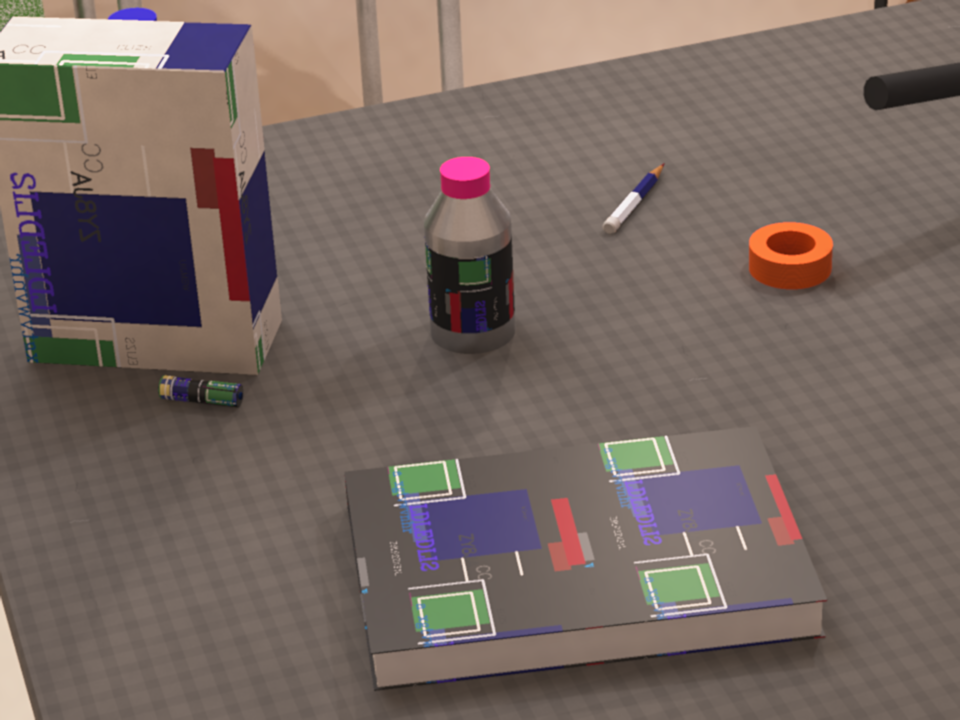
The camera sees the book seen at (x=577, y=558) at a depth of 4.1 ft.
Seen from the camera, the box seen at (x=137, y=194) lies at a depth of 4.6 ft.
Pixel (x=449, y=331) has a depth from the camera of 4.8 ft.
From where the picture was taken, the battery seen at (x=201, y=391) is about 4.7 ft away.
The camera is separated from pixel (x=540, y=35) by 11.7 ft.
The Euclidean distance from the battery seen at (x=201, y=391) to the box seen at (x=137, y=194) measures 0.4 ft.
